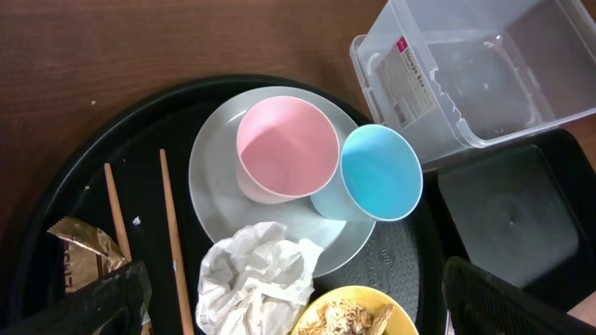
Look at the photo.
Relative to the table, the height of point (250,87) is 0.7 inches.
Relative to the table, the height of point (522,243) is 0.0 inches.
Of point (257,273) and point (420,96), point (420,96) is higher.
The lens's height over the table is 11.0 inches.
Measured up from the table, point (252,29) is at 0.0 inches.
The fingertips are 7.2 inches off the table.
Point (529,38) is 1.8 inches above the table.
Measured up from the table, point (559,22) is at 3.4 inches.
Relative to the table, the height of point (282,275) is 2.1 inches.
